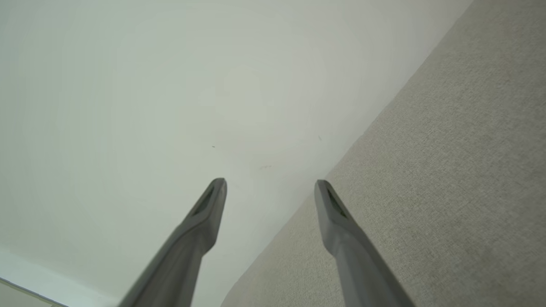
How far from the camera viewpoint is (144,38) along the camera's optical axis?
52.7cm

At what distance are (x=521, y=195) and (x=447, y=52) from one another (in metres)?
0.240

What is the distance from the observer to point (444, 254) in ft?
0.549

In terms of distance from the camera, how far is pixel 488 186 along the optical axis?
16.3 cm

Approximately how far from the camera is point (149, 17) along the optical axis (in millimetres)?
506

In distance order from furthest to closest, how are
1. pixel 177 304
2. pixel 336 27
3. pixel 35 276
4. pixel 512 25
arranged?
pixel 35 276 → pixel 336 27 → pixel 512 25 → pixel 177 304

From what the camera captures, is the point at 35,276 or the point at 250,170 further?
the point at 35,276

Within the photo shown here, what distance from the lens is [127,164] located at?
682mm

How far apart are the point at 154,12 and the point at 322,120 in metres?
0.470

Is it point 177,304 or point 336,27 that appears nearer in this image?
point 177,304

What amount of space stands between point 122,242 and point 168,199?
306mm

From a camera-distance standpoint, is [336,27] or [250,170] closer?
[336,27]

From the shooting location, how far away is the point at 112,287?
0.962m

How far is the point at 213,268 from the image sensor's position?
0.873 meters

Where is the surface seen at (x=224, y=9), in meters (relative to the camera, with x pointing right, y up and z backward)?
(-0.108, 0.318, -0.491)

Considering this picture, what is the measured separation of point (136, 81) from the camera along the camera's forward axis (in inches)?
22.56

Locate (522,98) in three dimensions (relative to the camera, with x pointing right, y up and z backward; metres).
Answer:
(0.200, 0.044, -0.171)

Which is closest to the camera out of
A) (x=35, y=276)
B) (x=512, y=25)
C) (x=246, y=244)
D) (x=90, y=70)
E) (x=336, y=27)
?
(x=512, y=25)

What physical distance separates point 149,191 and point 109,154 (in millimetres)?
162

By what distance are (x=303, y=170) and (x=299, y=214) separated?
21.9 centimetres

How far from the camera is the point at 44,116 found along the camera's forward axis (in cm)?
62.5

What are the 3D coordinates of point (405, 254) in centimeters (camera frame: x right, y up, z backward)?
(11.5, -8.9, -19.5)
